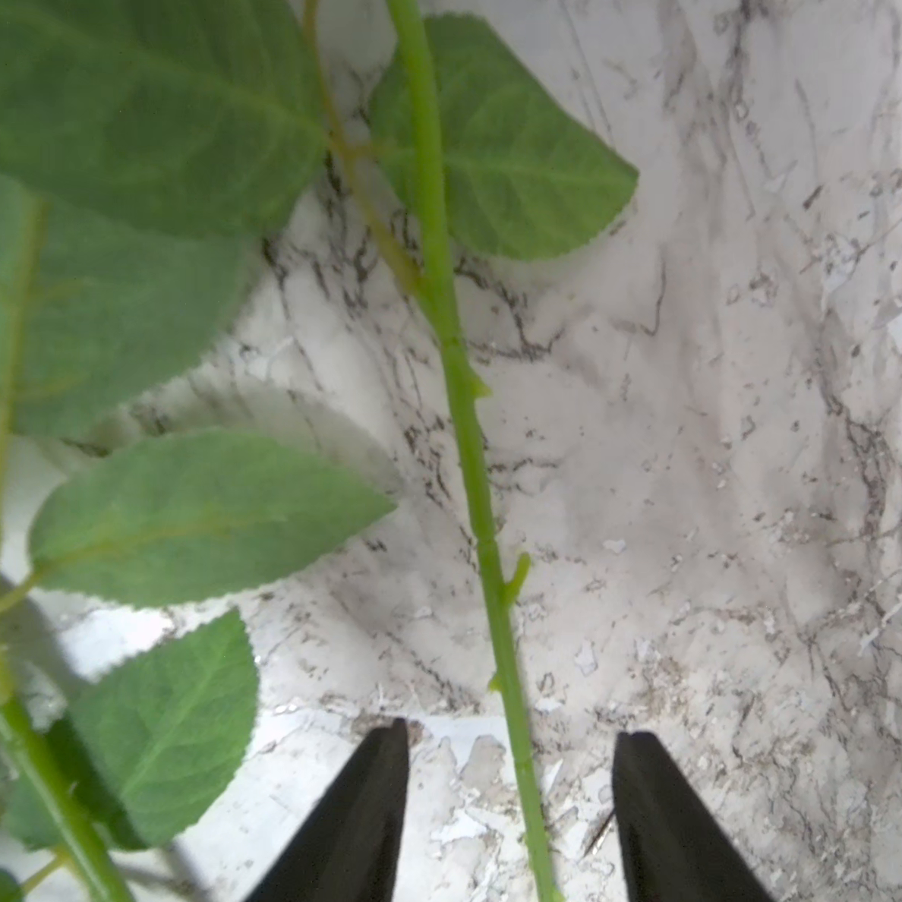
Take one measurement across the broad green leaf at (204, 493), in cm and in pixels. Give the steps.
True span ≈ 2.9 cm
Endpoints: (194, 432), (221, 594)
Span in the image = √((221 - 194)² + (594 - 432)²) = 164 px
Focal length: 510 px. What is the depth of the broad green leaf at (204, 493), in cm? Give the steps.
Depth = focal length · true span / span in the image = 510 · 2.9 / 164 = 9.0 cm
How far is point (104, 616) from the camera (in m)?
0.09
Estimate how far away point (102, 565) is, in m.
0.08
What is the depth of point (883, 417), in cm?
14.9
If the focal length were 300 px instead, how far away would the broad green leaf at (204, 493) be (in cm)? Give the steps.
Depth = focal length · true span / span in the image = 300 · 2.9 / 164 = 5.3 cm
